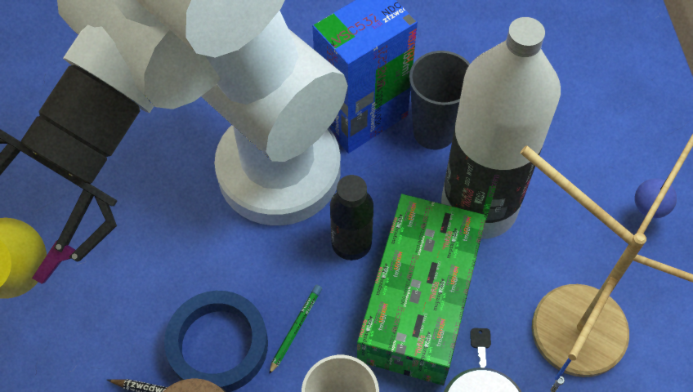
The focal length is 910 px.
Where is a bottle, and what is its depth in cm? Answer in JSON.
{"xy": [351, 218], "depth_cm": 91.3}
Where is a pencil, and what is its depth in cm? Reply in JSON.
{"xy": [295, 327], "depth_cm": 95.1}
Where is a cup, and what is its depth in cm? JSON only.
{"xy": [437, 86], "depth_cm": 103.9}
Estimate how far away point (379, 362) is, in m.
0.922
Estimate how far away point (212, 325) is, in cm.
96.1
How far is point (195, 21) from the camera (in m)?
0.639
